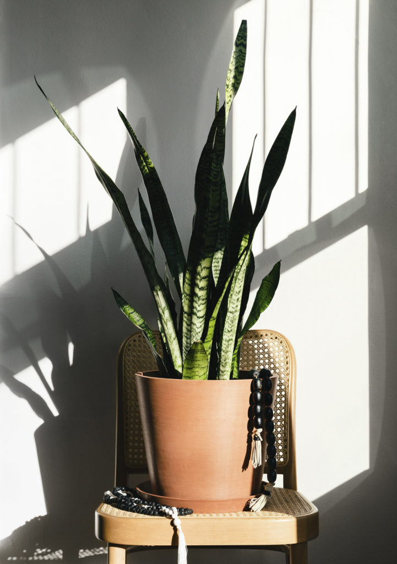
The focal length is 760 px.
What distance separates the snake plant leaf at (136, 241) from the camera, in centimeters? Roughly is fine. 150 centimeters
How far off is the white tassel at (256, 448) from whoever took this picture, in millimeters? 1437 millimeters
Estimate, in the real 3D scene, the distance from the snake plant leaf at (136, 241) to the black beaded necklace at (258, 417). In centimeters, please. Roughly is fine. 41 centimeters
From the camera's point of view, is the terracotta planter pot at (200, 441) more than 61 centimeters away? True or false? true
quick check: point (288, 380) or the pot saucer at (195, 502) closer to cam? the pot saucer at (195, 502)
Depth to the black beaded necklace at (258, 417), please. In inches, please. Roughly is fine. 57 inches
